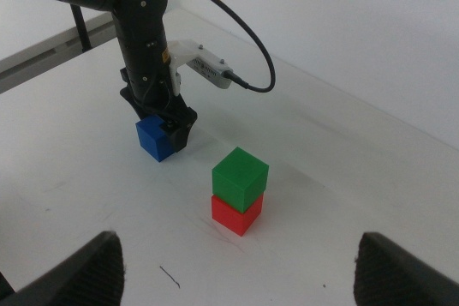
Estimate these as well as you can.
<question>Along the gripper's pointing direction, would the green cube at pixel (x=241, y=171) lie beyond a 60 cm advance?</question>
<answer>No.</answer>
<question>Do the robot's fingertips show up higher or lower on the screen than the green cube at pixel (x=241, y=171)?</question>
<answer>Lower.</answer>
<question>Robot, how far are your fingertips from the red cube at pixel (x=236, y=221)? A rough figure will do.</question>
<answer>~38 cm.</answer>
